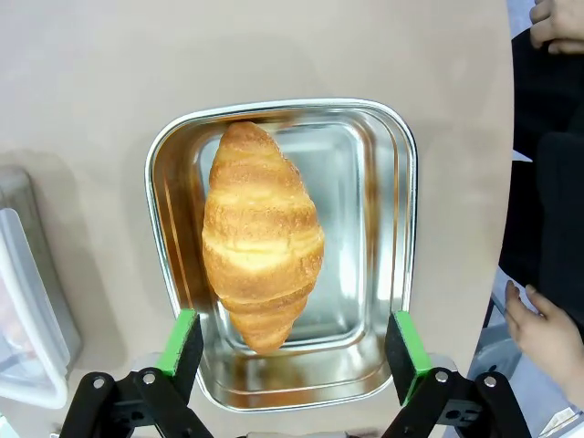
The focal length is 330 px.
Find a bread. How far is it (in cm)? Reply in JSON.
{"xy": [263, 247], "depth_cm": 16.0}
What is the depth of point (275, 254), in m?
0.16
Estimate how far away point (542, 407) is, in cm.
164.9
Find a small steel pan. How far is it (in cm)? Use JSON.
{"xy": [406, 182], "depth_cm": 15.5}
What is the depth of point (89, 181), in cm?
19.1
